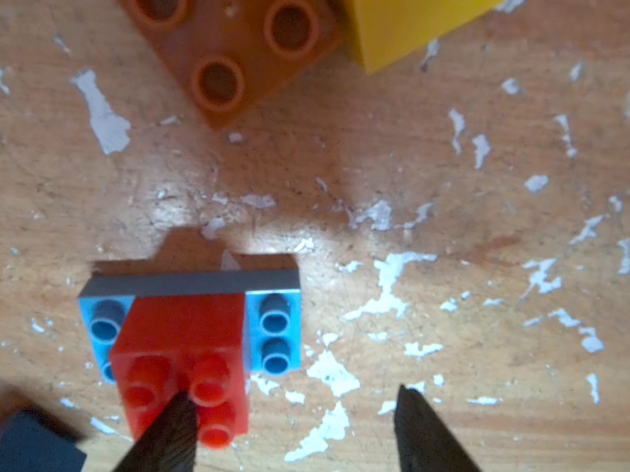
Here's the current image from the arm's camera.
Which vertical line of a 3x3 composition grid lies closer to the red brick at (x=183, y=362): right or left?
Answer: left
Which half of the frame is the worse place to drop a tool that must not touch the red brick at (x=183, y=362), right or left?
Answer: left
